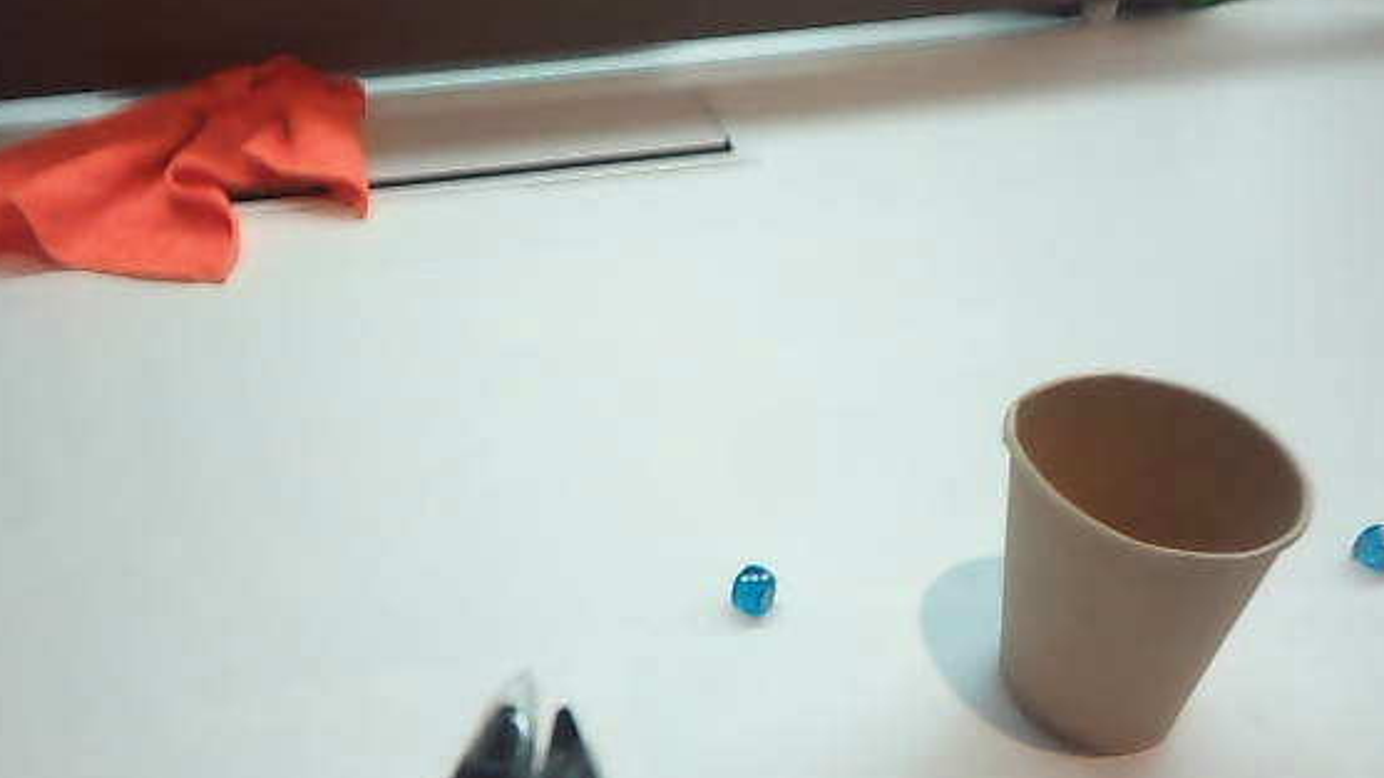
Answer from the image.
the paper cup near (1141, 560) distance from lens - 11.0in
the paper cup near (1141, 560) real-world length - 4.2in
